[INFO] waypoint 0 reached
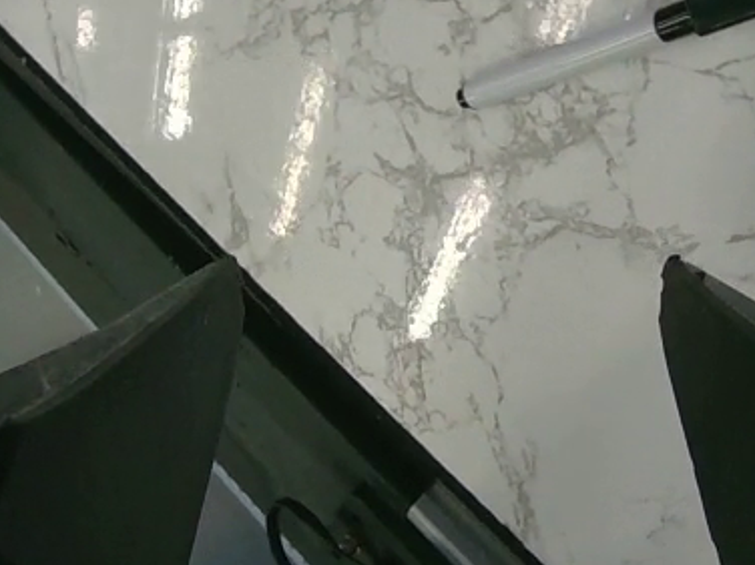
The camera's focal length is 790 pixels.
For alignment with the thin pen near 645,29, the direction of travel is right.
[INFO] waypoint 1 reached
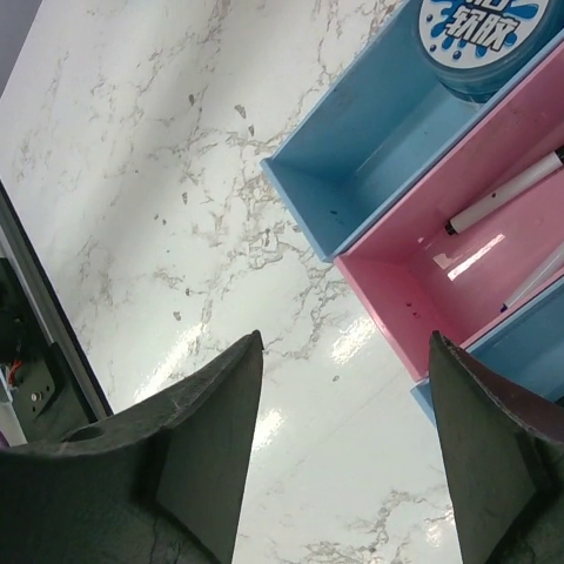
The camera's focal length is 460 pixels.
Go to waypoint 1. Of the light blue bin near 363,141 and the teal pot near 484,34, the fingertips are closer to the teal pot.
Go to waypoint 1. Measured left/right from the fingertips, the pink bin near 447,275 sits 0.061 meters to the right.
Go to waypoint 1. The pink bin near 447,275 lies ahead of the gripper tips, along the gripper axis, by 0.104 meters.
